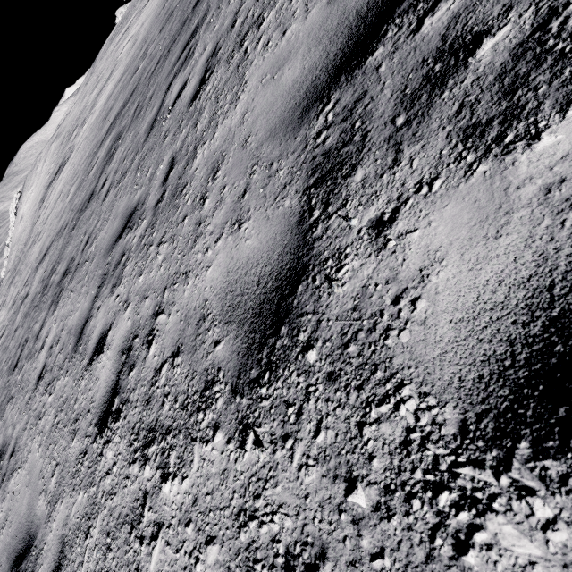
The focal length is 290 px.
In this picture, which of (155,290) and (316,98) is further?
(155,290)

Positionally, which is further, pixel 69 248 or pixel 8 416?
pixel 69 248

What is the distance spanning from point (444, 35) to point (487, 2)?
16 cm

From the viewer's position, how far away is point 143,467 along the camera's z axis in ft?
6.40

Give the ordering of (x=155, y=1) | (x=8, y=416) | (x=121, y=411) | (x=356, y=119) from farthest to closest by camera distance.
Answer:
1. (x=155, y=1)
2. (x=8, y=416)
3. (x=121, y=411)
4. (x=356, y=119)

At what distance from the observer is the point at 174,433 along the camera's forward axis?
1807 millimetres

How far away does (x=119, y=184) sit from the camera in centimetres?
600

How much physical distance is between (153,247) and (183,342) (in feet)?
5.18

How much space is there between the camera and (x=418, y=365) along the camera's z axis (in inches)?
37.0

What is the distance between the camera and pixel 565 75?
90cm

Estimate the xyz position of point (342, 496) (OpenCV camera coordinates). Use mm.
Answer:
(196, 728, 989)

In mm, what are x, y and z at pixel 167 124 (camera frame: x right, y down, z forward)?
(-1912, -2604, 4617)

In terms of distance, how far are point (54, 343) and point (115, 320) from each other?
3.35 metres

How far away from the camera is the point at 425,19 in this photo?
139 cm

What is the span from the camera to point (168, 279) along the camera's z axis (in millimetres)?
2586

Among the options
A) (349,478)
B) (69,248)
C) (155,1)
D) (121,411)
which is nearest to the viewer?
(349,478)

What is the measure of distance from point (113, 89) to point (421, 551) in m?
21.9

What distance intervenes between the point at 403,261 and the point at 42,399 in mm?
6193

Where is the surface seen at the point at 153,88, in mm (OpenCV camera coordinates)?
(-3219, -4780, 6938)

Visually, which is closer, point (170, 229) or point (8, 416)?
point (170, 229)

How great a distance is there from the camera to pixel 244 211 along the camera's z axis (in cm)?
202

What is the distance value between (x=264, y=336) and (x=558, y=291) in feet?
3.74

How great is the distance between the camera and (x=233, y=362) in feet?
5.26
